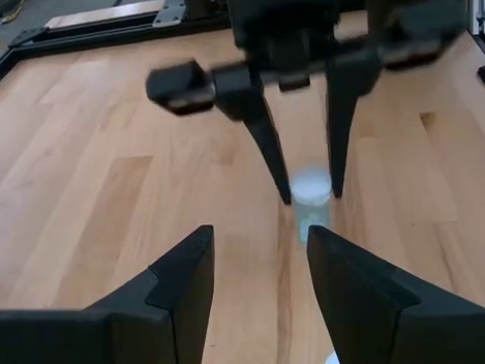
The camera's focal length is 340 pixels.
Range to the white cap seen at (310, 188) (cm)? Answer in a sentence. From where the picture was taken, the white cap seen at (310, 188) is about 22.4 cm away.
Estimate depth: the spot at (341, 260). [cm] Answer in a sentence. Along the camera's viewing axis, the spot at (341, 260) is 7.9 cm out.
What's the depth of the spot at (281, 126) in this frame (cm)? Answer in a sentence. The distance from the camera to the spot at (281, 126) comes out to 37.1 cm.
